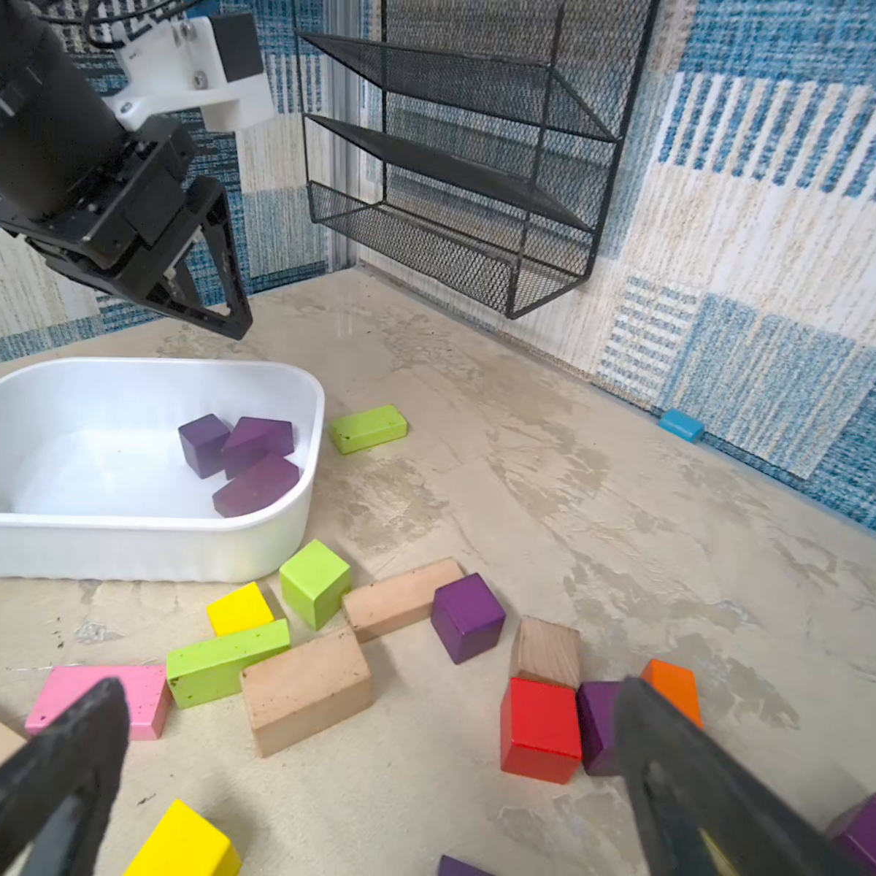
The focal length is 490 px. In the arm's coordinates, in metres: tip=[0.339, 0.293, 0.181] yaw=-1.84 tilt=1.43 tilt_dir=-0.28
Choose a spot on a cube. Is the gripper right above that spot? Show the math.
Cube: pixel (468, 619)
Going straight down, the gripper lands: below the image
Gap right in the image ≈ 0.055 m
Gap up in the image ≈ 0.118 m
Image right, in the arm's axes = (cos(yaw), sin(yaw)) = (cos(-1.84), sin(-1.84)) = (-0.266, -0.964)
Image up, in the arm's axes = (-sin(yaw), cos(yaw)) = (0.964, -0.266)
Move = gap right × image right + gap up × image up = 0.055 × (-0.266, -0.964) + 0.118 × (0.964, -0.266) = (0.099, -0.084) m
Goal = tip + move = (0.339, 0.293) + (0.099, -0.084) = (0.438, 0.209) m
Length of the move = √(0.099² + (-0.084)²) = 0.130 m
Lined up (within 0.02 m)? 0.130 ≥ 0.02, so no
